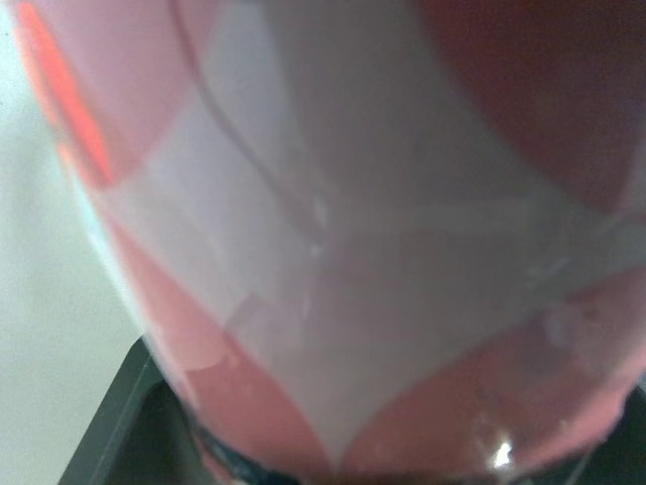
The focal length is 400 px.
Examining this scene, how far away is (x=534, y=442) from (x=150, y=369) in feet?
0.21

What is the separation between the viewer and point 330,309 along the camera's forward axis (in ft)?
0.33

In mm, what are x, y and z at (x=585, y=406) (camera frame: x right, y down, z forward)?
(41, 26, 62)

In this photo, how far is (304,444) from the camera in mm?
77

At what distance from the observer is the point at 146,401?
62mm

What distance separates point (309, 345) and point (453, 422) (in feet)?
0.10

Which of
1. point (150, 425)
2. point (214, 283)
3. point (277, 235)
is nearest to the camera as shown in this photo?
point (150, 425)

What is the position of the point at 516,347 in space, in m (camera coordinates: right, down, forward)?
(0.033, 0.018, 0.067)

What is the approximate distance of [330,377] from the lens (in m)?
0.08

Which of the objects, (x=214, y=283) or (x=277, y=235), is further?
(x=277, y=235)

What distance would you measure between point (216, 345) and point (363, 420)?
0.03 metres

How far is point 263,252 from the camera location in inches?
4.92

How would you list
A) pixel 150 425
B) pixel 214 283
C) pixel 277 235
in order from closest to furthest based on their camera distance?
pixel 150 425, pixel 214 283, pixel 277 235

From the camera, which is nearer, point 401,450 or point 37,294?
point 401,450

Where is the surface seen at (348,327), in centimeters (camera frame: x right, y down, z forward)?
(0.5, 1.9, 8.6)

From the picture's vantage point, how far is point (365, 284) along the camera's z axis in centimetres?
11.9

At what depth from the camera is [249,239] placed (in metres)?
0.13

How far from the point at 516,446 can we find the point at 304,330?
4.2cm

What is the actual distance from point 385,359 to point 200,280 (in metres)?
0.05

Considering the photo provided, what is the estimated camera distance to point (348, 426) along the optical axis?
76 millimetres

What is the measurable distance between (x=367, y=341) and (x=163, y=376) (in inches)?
1.64

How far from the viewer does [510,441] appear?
2.61 inches

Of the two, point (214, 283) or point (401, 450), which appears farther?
point (214, 283)
